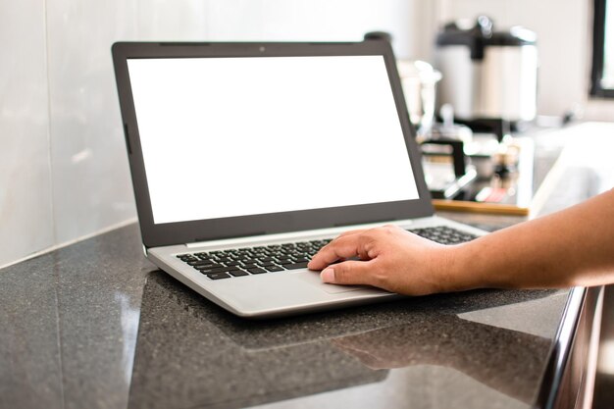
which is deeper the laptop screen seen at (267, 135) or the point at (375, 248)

The more distant is the laptop screen seen at (267, 135).

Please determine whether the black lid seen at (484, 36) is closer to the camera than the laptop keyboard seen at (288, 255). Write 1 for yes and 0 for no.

0

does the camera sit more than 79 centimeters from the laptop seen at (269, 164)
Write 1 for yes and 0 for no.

1

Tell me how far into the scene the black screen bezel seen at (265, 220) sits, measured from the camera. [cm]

I'd estimate 137.5 centimeters.

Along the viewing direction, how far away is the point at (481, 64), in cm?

The depth is 252.9 centimeters.

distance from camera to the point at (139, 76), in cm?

It's about 135.1 centimeters away.

